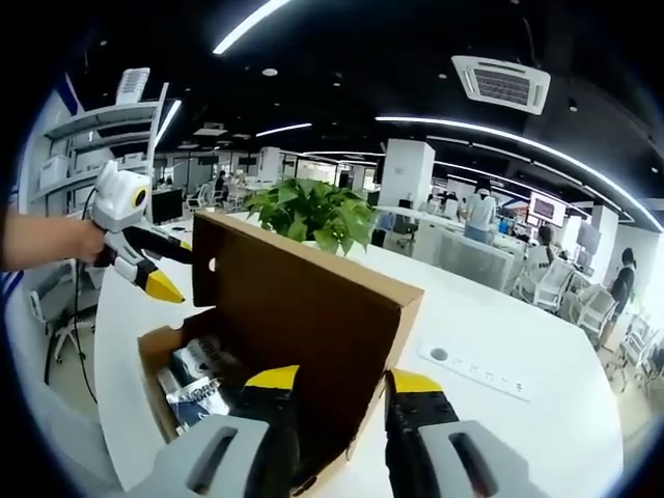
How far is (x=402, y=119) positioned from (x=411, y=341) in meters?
4.528

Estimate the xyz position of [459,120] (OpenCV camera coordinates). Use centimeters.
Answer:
(218.6, -270.5, 297.5)

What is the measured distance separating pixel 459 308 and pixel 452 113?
3.968m

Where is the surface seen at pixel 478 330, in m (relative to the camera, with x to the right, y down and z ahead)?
(0.377, 0.177, 0.499)

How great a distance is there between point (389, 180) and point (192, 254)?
19.018 feet

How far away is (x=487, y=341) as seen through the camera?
17.82 inches

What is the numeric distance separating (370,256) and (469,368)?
0.669 m

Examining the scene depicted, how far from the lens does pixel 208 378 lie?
211 mm

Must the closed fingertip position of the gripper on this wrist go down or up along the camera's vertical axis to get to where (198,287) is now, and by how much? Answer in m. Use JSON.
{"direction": "up", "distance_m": 0.023}

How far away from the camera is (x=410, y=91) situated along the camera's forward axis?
254.2cm

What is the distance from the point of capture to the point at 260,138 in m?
5.625

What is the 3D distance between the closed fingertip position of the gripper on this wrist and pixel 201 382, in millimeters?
215

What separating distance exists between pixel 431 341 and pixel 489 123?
431.2 centimetres

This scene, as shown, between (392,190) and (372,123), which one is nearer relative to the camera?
(372,123)

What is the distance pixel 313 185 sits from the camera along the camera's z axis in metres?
0.508

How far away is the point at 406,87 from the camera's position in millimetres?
2442

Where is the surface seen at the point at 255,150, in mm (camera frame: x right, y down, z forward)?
(-2713, -3654, 5872)

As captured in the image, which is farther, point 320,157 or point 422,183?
point 320,157

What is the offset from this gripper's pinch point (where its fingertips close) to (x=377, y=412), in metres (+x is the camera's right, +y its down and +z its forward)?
(0.043, 0.165, 0.147)

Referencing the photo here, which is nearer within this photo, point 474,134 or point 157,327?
point 157,327

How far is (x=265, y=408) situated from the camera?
0.215ft

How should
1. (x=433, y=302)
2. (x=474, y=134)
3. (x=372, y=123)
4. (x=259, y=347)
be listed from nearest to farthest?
(x=259, y=347) < (x=433, y=302) < (x=474, y=134) < (x=372, y=123)

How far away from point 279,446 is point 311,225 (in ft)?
1.794

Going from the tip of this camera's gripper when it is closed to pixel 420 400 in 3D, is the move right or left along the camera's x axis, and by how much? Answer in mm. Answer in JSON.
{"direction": "right", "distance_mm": 20}

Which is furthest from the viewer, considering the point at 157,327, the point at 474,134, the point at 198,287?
the point at 474,134

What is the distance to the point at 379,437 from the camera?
0.232m

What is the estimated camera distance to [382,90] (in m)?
2.707
